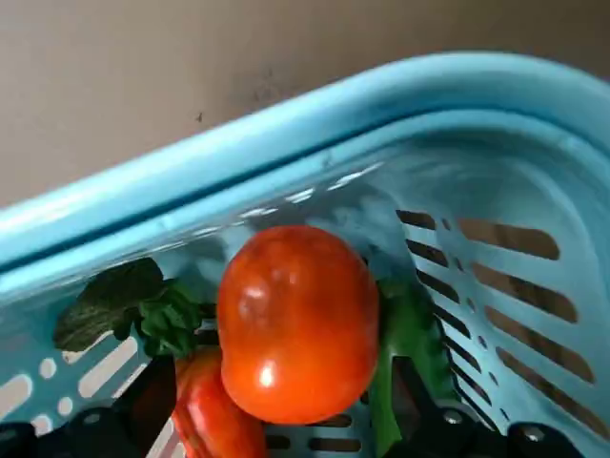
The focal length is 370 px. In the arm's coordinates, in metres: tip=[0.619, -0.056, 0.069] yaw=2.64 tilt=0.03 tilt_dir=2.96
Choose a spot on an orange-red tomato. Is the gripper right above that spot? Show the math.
Orange-red tomato: pixel (296, 319)
Where the gripper would land: (286, 359)
Offset right in the image ≈ 0.005 m
Offset up in the image ≈ 0.023 m
Image right, in the arm's axes = (cos(yaw), sin(yaw)) = (cos(2.64), sin(2.64)) = (-0.877, 0.481)
Image up, in the arm's axes = (-sin(yaw), cos(yaw)) = (-0.481, -0.877)
Move = offset right × image right + offset up × image up = 0.005 × (-0.877, 0.481) + 0.023 × (-0.481, -0.877) = (-0.015, -0.018) m
Goal = tip + move = (0.619, -0.056) + (-0.015, -0.018) = (0.604, -0.074) m
Length of the move = √((-0.015)² + (-0.018)²) = 0.023 m
Lined up (within 0.02 m)? 0.023 ≥ 0.02, so no
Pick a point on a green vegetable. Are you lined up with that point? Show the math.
Green vegetable: pixel (405, 334)
Where the gripper would land: (286, 359)
Offset right in the image ≈ 0.060 m
Offset up in the image ≈ -0.001 m
Image right, in the arm's axes = (cos(yaw), sin(yaw)) = (cos(2.64), sin(2.64)) = (-0.877, 0.481)
Image up, in the arm's axes = (-sin(yaw), cos(yaw)) = (-0.481, -0.877)
Move = offset right × image right + offset up × image up = 0.060 × (-0.877, 0.481) + (-0.001) × (-0.481, -0.877) = (-0.052, 0.030) m
Goal = tip + move = (0.619, -0.056) + (-0.052, 0.030) = (0.567, -0.026) m
Length of the move = √((-0.052)² + 0.030²) = 0.060 m
Lined up (within 0.02 m)? 0.060 ≥ 0.02, so no
